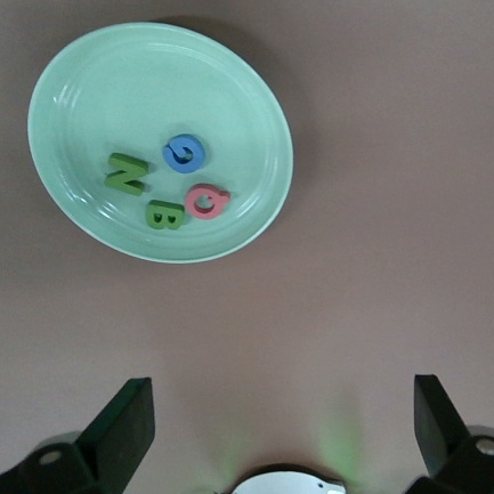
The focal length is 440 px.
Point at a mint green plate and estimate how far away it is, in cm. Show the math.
Pixel: (131, 86)
Opposite edges: (38, 81), (282, 203)
Apparent size = sqrt((282 - 38)^2 + (203 - 81)^2) = 273 px
True size ≈ 19.5 cm
Distance from the camera = focal length * true size / apparent size = 440 * 19.5 / 273 = 31.4 cm
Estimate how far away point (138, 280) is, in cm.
43.0
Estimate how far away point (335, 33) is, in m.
0.323
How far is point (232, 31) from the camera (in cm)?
31.8
